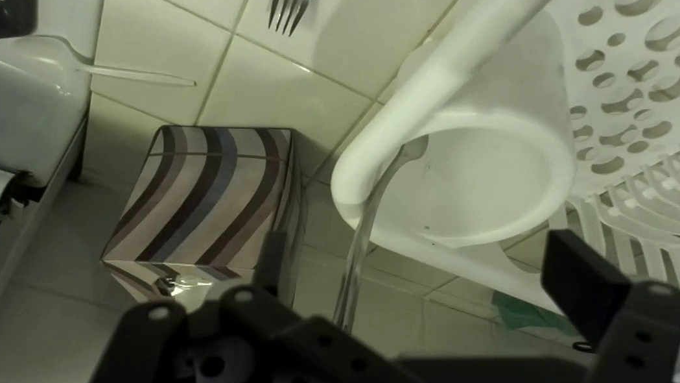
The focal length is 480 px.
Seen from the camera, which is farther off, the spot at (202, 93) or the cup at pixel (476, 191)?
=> It's the spot at (202, 93).
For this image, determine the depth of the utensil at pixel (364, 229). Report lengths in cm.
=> Roughly 26.0cm.
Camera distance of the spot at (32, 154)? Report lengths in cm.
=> About 35.8cm from the camera.
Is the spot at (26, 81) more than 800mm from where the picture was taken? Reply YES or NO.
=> NO
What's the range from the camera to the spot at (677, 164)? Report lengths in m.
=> Close to 0.360m.
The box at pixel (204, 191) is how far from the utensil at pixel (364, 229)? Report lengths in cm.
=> Approximately 14.0cm.
